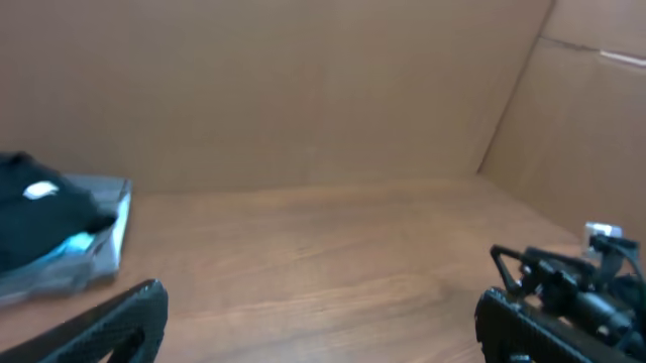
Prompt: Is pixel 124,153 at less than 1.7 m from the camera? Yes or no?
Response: yes

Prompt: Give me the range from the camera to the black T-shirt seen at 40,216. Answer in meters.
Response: Somewhere near 0.48 m.

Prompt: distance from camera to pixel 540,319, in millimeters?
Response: I'd estimate 71 mm.

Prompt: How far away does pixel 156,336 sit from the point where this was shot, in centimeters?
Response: Its depth is about 9 cm.

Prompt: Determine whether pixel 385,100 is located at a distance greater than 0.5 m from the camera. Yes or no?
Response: yes

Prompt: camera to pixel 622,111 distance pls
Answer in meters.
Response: About 0.80 m from the camera.

